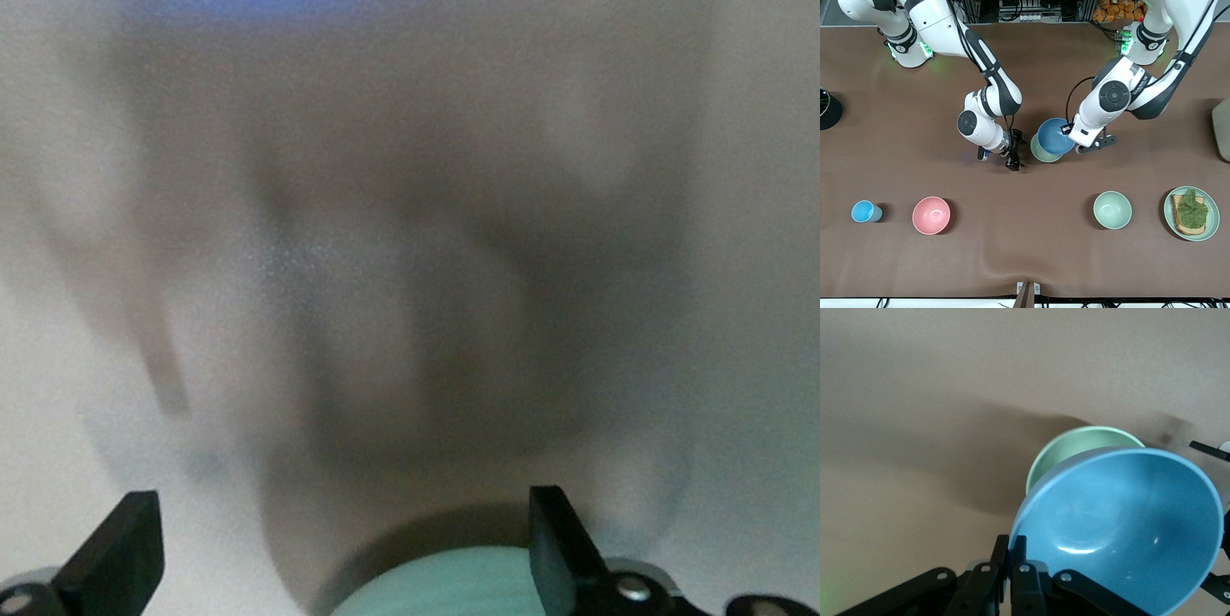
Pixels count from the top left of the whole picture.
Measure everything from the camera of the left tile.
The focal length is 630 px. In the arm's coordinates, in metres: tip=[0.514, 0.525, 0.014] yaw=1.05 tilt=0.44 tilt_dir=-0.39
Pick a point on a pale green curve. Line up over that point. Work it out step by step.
Pale green curve: at (427, 615)
Spot straight below the gripper: (348, 462)
Error right in the image ≈ 0.019 m
Error up in the image ≈ -0.032 m
Image right, in the arm's axes = (cos(yaw), sin(yaw)) = (cos(1.05), sin(1.05)) = (0.498, 0.867)
Image up, in the arm's axes = (-sin(yaw), cos(yaw)) = (-0.867, 0.498)
Move = error right × image right + error up × image up = 0.019 × (0.498, 0.867) + (-0.032) × (-0.867, 0.498) = (0.037, 0.001) m
New position = tip + move = (0.514, 0.525) + (0.037, 0.001) = (0.551, 0.526) m
Length of the move = √(0.037² + 0.001²) = 0.037 m
Lined up already (within 0.02 m)? 0.037 ≥ 0.02, so no
